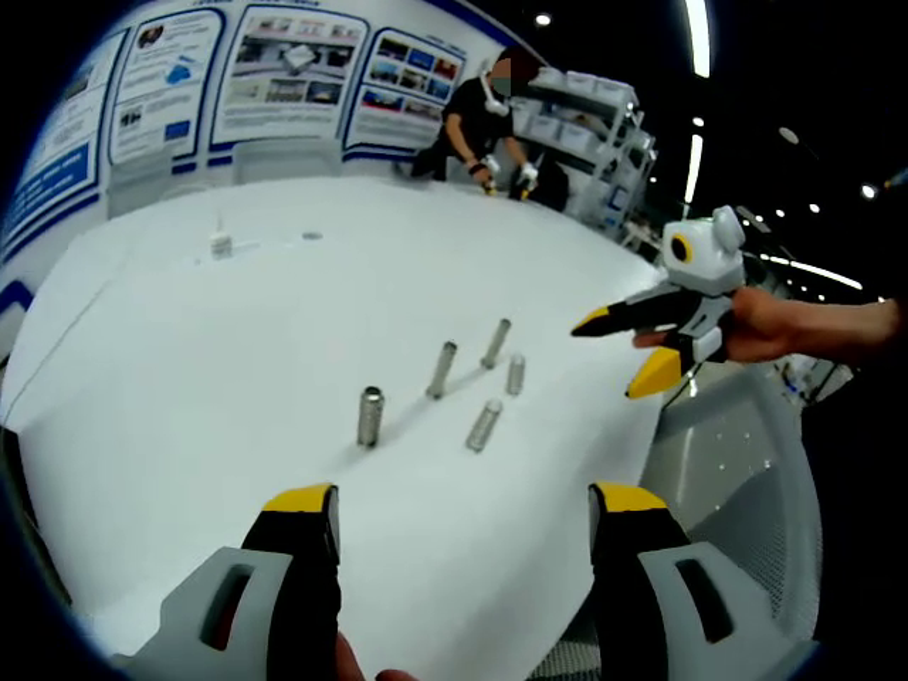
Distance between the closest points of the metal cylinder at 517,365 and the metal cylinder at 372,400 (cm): 14.4
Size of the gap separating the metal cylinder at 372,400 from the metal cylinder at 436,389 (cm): 6.9
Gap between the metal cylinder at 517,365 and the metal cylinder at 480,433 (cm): 3.3
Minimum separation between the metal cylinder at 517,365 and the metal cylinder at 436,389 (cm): 7.3
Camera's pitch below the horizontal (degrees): 36
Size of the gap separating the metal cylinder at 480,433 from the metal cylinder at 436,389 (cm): 3.7
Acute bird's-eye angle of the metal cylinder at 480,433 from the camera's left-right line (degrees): 66
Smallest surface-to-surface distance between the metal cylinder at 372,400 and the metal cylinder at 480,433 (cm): 7.3
